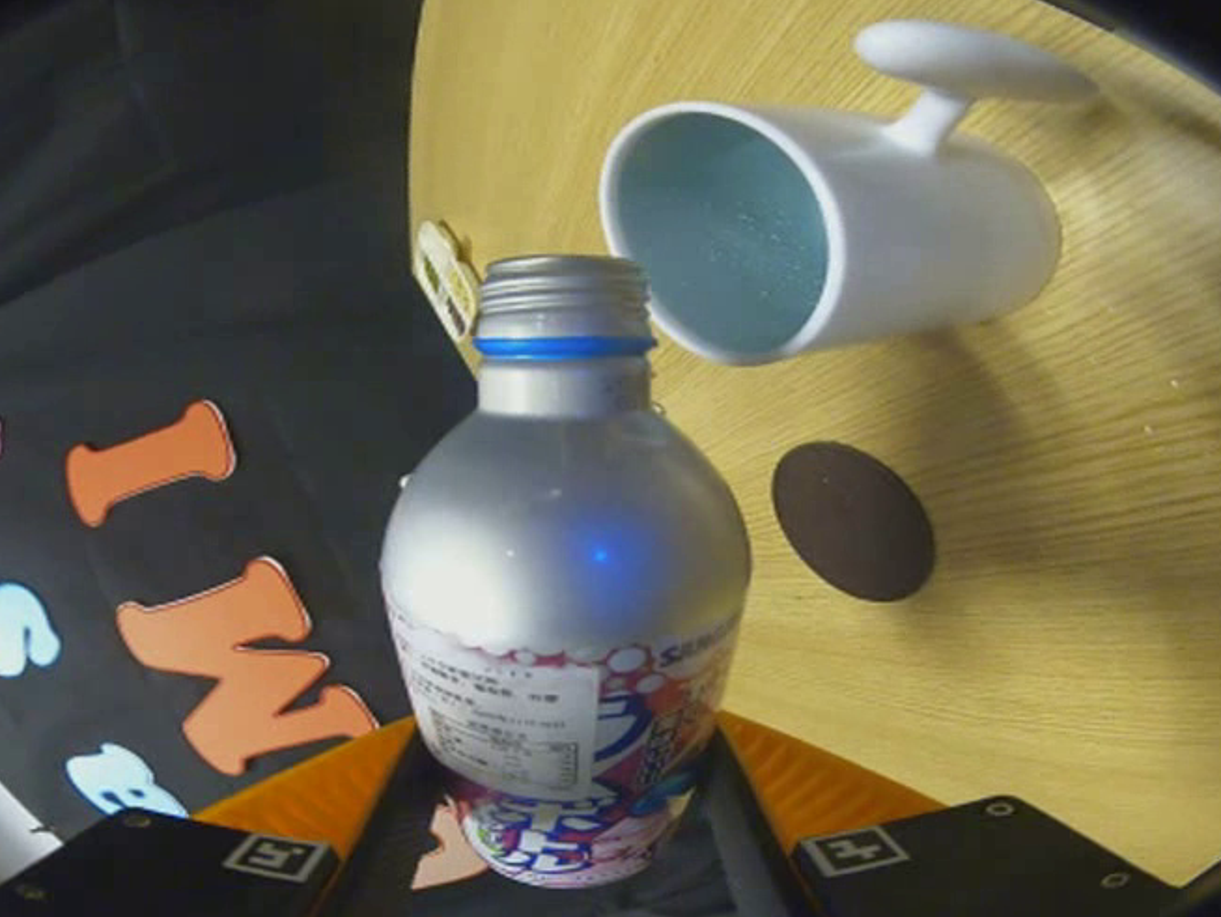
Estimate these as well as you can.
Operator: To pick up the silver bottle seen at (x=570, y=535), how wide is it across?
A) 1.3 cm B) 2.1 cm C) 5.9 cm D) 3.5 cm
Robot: C)
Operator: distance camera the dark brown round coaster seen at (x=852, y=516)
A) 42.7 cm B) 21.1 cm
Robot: B)
